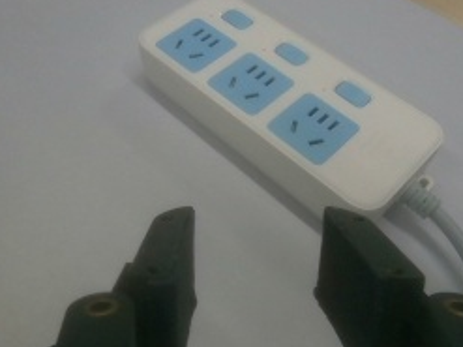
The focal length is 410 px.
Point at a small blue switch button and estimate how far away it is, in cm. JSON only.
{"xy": [233, 17], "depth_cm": 24.1}
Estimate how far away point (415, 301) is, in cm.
7.2
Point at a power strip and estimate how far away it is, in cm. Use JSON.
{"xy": [334, 137], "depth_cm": 19.7}
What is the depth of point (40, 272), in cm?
19.5
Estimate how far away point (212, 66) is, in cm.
22.0
